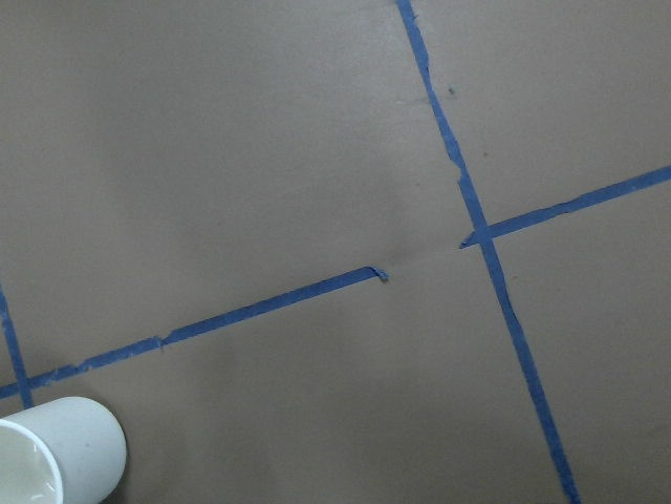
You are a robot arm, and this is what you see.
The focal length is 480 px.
Q: I'd like to know the distance between point (571, 121) and point (549, 32). Use centimetres. Return JSON.
A: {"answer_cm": 7.1}
Q: Let me know the depth of point (571, 121). Use centimetres. Return JSON.
A: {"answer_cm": 36.1}
Q: Please report the distance between the lens and point (516, 143). Use centimetres. Return JSON.
A: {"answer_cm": 36.5}
Q: Camera distance of point (319, 448), in centimetres? Return JSON.
A: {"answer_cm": 37.2}
Q: How far is point (239, 319) from me, looking through this camera, in centimetres? Return JSON.
A: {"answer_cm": 38.4}
